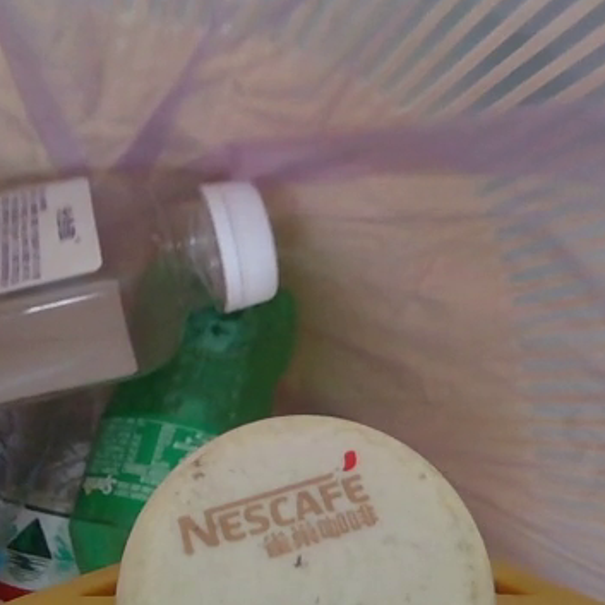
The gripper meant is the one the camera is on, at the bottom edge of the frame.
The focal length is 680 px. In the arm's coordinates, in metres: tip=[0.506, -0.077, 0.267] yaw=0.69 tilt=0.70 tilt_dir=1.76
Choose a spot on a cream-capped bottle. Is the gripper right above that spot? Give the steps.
Cream-capped bottle: at (305, 597)
Where the gripper would land: (158, 500)
Error right in the picture ≈ -0.014 m (measured in the arm's xy plane; from this camera angle, the point appears right of the landing spot)
Error up in the picture ≈ 0.008 m (measured in the arm's xy plane; from this camera angle, the point appears below the landing spot)
Picture right, in the arm's axes = (cos(yaw), sin(yaw)) = (cos(0.69), sin(0.69)) = (0.771, 0.637)
Picture up, in the arm's axes = (-sin(yaw), cos(yaw)) = (-0.637, 0.771)
Move = error right * picture right + error up * picture up = -0.014 * (0.771, 0.637) + 0.008 * (-0.637, 0.771) = (-0.016, -0.003) m
Goal = tip + move = (0.506, -0.077) + (-0.016, -0.003) = (0.490, -0.080) m
Distance to move = sqrt((-0.016)^2 + (-0.003)^2) = 0.016 m
Lined up (within 0.02 m)? 0.016 < 0.02, so yes
